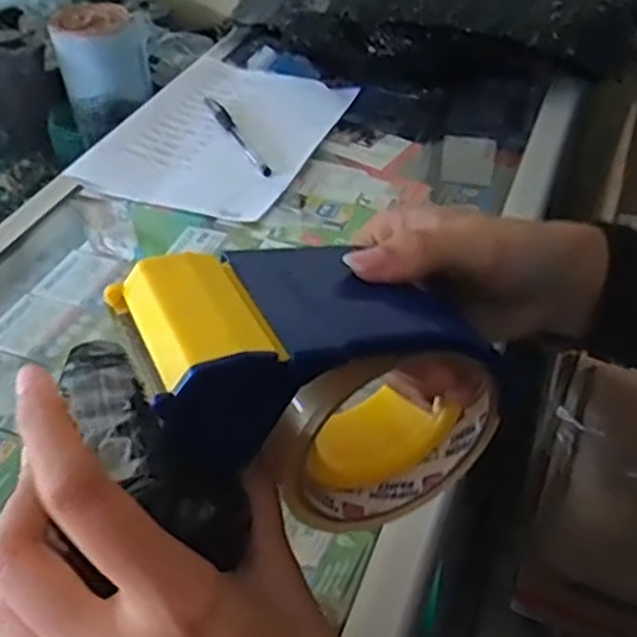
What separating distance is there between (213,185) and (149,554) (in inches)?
18.64

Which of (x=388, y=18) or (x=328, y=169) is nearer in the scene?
(x=328, y=169)

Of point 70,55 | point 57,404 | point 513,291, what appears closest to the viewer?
point 57,404

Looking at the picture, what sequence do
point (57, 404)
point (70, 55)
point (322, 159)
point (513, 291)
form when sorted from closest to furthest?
point (57, 404)
point (513, 291)
point (322, 159)
point (70, 55)

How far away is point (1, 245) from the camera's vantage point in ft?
1.97

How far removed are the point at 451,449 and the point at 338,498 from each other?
48mm

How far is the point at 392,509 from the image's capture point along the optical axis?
0.30 m

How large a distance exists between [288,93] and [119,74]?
441mm

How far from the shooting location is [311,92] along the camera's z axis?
0.76m

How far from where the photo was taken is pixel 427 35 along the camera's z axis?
748 mm

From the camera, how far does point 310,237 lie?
0.58 metres

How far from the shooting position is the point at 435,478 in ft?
0.98

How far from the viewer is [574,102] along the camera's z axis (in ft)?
2.56

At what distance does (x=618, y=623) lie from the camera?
2.255 feet

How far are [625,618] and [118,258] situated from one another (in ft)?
1.79

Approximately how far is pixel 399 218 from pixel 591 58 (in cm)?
55.8

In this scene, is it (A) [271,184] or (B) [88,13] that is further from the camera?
(B) [88,13]

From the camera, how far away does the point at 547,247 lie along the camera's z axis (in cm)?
30.1

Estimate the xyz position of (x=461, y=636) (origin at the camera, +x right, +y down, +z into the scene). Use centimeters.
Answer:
(25.9, 57.4, 139.5)

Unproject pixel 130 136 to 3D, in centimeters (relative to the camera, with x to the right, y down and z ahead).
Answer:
(-16.8, -16.3, 68.8)

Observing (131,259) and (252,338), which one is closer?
(252,338)

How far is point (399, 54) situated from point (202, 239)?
0.32 metres

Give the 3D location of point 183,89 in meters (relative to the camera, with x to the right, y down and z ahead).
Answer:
(-0.133, -0.226, 0.758)
